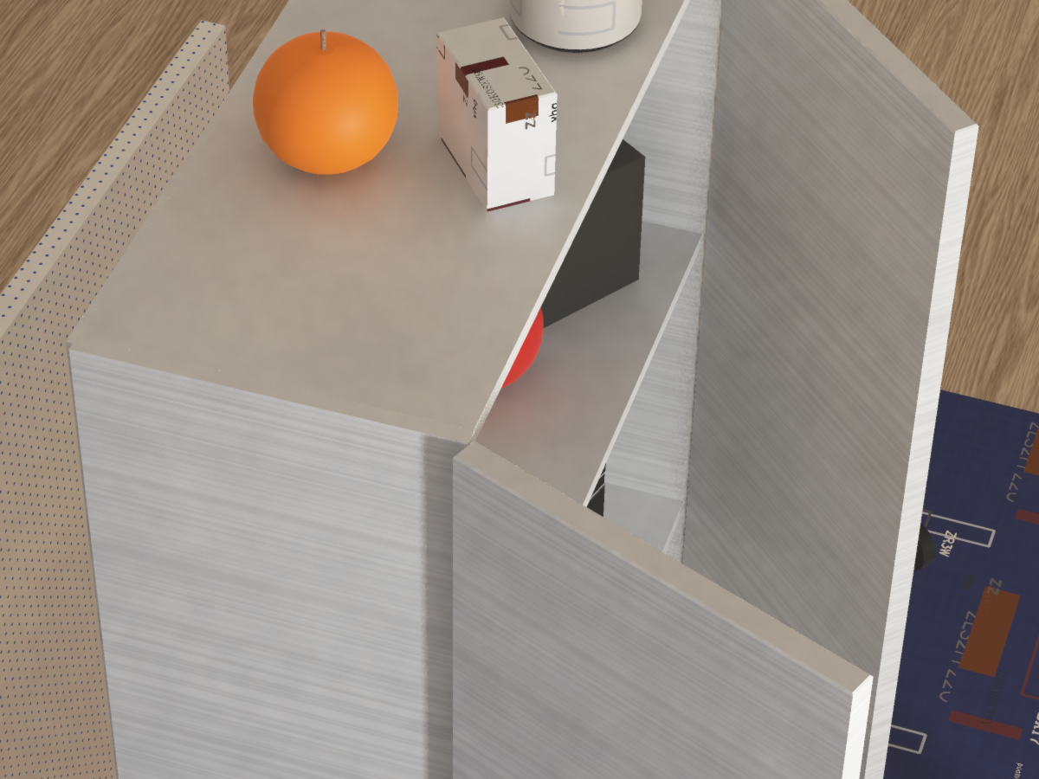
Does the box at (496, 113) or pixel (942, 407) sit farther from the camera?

Farther: pixel (942, 407)

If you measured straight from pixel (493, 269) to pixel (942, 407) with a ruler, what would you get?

Straight line: 0.96 meters.

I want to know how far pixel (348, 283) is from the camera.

About 1.39 meters from the camera.

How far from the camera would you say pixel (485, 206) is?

I'd estimate 1.43 meters.

